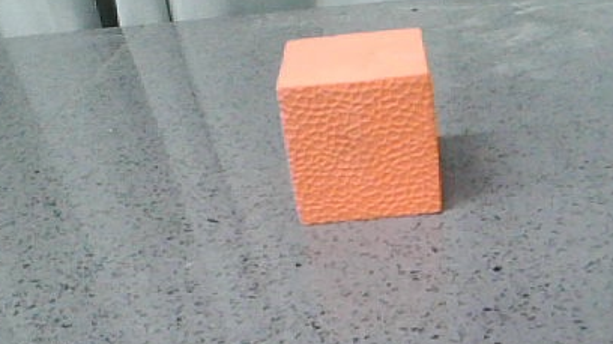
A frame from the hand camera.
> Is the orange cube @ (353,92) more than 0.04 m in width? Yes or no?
yes
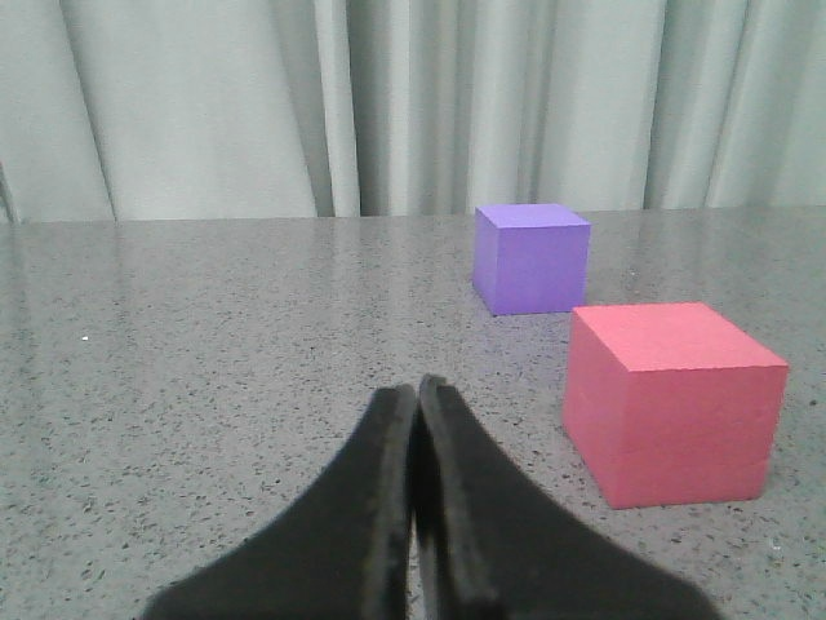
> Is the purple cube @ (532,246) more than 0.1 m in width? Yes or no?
no
